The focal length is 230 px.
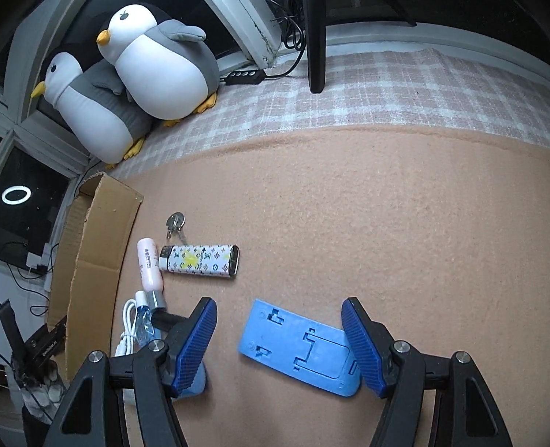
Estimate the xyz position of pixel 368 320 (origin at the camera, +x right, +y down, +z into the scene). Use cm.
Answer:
(4.0, 4.1, 8.5)

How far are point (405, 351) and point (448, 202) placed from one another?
0.10 metres

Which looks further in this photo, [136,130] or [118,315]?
[136,130]

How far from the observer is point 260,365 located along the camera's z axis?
124mm

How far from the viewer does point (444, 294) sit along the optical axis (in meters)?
0.10

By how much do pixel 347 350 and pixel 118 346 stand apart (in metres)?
0.19

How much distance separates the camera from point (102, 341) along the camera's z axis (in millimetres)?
182

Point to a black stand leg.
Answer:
(315, 39)

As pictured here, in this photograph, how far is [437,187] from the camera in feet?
0.39

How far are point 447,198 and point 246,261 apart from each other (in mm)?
144

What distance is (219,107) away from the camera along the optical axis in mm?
264

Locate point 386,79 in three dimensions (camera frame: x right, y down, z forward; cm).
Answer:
(10.9, -14.6, 17.2)

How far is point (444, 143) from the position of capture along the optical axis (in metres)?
0.13

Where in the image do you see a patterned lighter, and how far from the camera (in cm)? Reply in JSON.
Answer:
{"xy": [200, 261], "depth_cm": 16.1}

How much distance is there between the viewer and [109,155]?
0.32 m

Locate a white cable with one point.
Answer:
[129,328]

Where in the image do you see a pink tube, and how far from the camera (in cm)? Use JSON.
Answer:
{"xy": [149, 264], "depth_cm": 17.9}

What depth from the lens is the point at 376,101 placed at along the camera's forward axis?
0.17 m

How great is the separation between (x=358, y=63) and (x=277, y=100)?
0.347 ft

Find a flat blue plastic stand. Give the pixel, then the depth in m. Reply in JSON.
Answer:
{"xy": [298, 346], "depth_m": 0.111}

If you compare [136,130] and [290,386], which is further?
[136,130]

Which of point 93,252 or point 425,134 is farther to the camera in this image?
point 93,252
